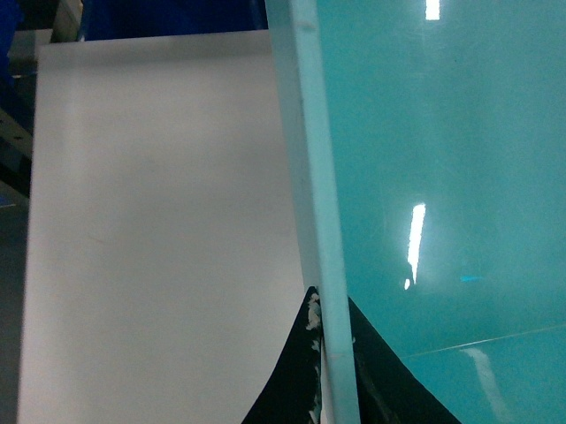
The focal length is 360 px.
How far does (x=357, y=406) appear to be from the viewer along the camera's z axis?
0.072 m

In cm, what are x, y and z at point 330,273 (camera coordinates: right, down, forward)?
(0.8, 1.0, 7.1)

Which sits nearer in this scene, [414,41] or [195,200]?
[414,41]

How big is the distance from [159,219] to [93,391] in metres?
0.146

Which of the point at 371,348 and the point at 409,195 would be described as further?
the point at 409,195

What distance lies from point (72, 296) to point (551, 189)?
0.347m

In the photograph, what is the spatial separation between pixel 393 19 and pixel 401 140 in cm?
5.9

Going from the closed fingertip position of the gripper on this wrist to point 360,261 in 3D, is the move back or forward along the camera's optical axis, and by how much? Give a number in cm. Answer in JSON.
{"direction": "forward", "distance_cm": 6.5}

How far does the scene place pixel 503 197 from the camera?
176 millimetres

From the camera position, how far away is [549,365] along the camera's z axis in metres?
0.167

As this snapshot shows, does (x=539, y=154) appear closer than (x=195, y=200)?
Yes

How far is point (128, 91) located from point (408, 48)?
0.294 meters

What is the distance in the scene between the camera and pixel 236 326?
0.942 feet

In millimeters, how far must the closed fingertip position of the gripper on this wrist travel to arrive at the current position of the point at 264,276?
210

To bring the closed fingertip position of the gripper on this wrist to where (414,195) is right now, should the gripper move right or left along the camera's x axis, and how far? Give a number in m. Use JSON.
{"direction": "right", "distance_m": 0.049}

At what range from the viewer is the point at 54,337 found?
29.0cm

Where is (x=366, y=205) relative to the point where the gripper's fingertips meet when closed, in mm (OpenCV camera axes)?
(26, -30, 65)

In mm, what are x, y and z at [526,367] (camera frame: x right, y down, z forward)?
(107, 67, 162)

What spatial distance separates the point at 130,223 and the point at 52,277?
0.250 feet

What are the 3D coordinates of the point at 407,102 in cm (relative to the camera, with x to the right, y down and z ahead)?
(5.4, -5.5, 16.7)

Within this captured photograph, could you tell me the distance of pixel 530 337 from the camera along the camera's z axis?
17.3cm

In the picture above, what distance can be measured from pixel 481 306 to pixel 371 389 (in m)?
0.131

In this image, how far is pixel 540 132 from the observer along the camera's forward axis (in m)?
0.178

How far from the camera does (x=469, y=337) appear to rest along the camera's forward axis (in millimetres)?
170

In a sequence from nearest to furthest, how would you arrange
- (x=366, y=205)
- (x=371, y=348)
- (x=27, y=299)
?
(x=371, y=348) → (x=366, y=205) → (x=27, y=299)

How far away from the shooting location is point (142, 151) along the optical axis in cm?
33.5

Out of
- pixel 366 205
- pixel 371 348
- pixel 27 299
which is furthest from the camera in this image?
pixel 27 299
